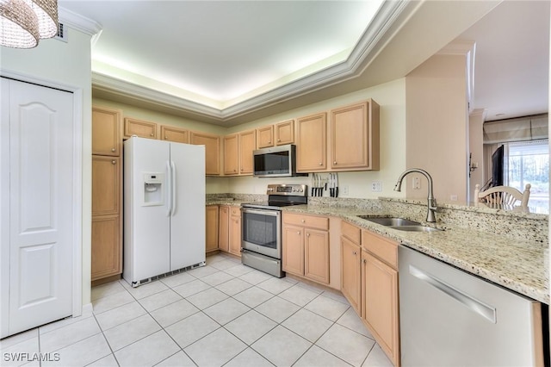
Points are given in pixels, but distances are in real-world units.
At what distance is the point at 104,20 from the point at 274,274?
332 centimetres

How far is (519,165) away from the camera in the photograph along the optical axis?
19.1ft

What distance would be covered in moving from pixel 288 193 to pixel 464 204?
2.21 meters

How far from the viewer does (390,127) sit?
2633 mm

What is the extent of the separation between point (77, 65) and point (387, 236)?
9.93 ft

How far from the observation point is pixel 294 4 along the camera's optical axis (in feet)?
6.48

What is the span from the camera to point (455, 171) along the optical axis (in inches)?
106

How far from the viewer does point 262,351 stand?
64.5 inches

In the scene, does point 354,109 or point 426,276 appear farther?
point 354,109

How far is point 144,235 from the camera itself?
2.77 m

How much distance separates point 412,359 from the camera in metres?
1.27

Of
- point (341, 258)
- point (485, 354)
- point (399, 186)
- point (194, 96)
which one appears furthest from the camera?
point (194, 96)

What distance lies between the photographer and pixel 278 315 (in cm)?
208

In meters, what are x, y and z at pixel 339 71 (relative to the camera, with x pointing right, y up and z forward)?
(0.71, 1.25, 2.48)

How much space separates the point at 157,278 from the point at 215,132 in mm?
2842

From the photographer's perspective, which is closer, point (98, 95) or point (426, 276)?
point (426, 276)

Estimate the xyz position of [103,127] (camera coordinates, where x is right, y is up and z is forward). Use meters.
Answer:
(-2.14, 0.69, 2.78)

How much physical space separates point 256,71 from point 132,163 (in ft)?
6.73

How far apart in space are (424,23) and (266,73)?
2066mm

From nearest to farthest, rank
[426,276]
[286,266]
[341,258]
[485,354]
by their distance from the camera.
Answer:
1. [485,354]
2. [426,276]
3. [341,258]
4. [286,266]

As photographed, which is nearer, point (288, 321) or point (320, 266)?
point (288, 321)

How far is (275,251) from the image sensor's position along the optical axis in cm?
297

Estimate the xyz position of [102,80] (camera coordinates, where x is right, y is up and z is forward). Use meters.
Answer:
(-2.12, 1.25, 2.73)
